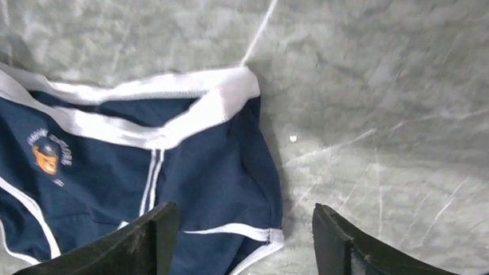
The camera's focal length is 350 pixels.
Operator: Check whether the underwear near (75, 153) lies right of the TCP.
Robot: No
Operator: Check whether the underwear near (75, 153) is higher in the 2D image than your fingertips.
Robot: Yes
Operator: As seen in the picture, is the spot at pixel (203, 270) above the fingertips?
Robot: No
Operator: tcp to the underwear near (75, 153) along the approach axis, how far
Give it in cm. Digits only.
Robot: 6.9
